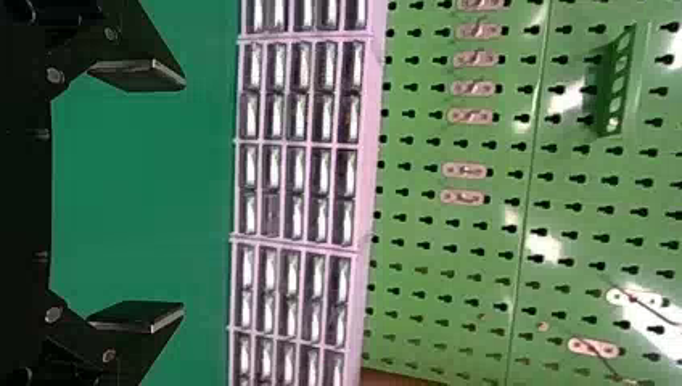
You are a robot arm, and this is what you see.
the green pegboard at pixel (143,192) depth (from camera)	43.1 centimetres
